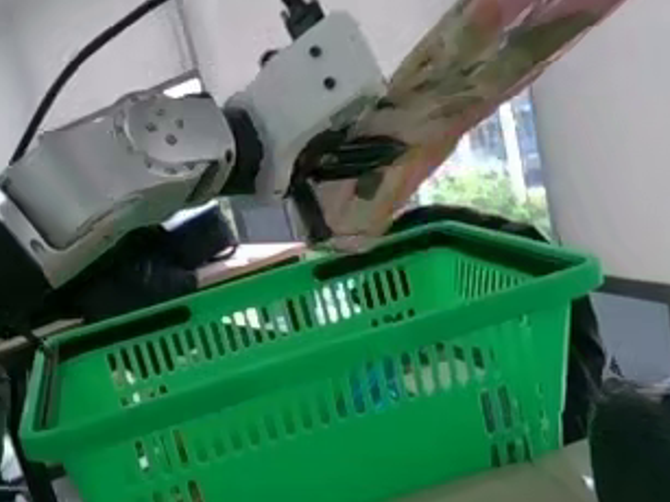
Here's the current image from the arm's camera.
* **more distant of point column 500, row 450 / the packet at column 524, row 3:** point column 500, row 450
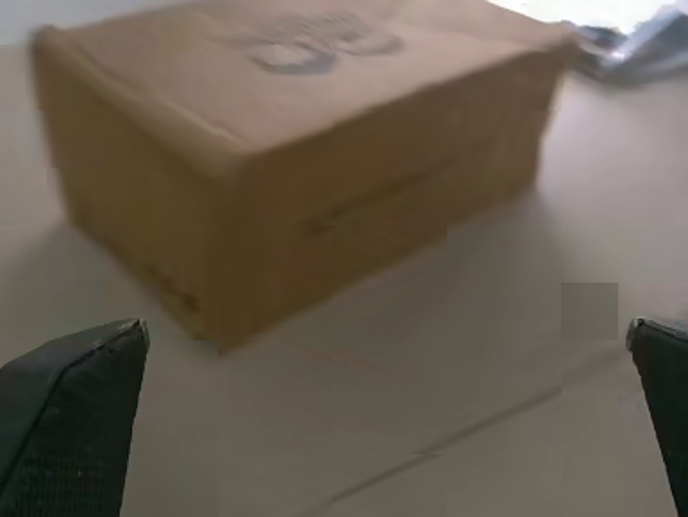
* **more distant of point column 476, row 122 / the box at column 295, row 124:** point column 476, row 122
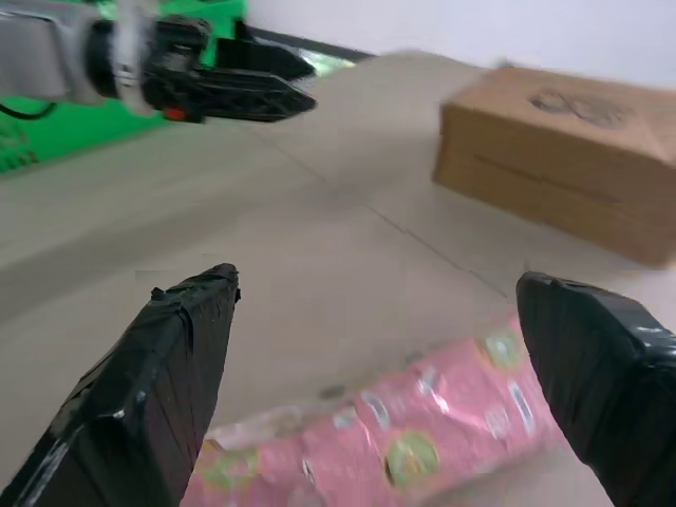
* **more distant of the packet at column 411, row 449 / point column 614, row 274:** point column 614, row 274
